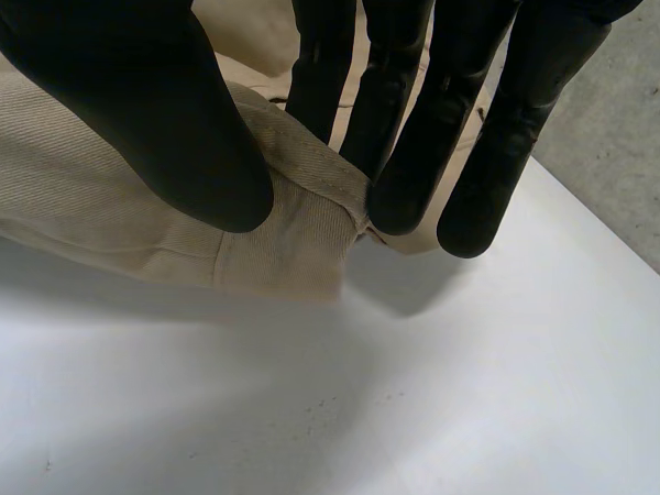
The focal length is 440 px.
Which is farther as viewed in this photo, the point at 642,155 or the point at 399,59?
the point at 642,155

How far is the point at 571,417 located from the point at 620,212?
43.3cm

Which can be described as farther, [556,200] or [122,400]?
[556,200]

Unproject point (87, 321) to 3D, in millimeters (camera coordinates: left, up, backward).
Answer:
(80, -24, -143)

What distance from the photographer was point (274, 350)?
171 millimetres

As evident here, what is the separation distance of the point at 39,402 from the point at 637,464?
0.29 m

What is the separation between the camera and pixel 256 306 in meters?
0.18

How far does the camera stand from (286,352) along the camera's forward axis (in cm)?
17.4

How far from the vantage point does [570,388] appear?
10.11 inches

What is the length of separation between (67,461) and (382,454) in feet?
0.34

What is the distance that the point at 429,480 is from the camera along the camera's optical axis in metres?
0.16

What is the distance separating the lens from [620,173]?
560mm

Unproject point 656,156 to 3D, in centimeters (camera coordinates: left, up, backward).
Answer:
(-40.6, 11.3, -53.1)

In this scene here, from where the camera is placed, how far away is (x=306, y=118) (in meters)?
0.15

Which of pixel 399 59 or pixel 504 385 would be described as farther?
pixel 504 385

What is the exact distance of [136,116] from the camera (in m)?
0.07

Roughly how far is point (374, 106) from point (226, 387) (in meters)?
0.11
